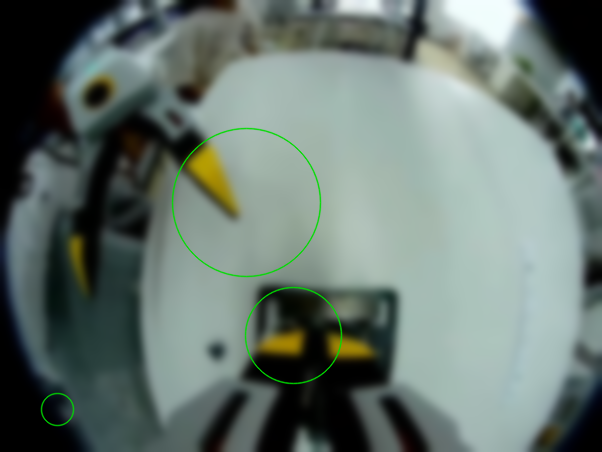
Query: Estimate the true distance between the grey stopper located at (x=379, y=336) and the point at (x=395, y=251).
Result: 0.104 m
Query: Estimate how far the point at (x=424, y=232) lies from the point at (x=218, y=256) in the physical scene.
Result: 0.234 m
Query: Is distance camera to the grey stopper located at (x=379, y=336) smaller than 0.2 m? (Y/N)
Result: Y
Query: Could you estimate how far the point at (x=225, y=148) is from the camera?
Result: 0.241 m
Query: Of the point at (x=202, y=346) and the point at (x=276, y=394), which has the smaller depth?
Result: the point at (x=276, y=394)
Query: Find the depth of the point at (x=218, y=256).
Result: 0.204 m
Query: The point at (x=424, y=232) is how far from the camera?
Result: 0.202 m
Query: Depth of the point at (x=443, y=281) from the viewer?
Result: 0.187 m
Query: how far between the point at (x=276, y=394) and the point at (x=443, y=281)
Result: 0.213 m
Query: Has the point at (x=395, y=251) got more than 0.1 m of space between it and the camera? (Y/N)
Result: Y
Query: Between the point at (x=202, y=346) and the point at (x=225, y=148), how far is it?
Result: 0.257 m
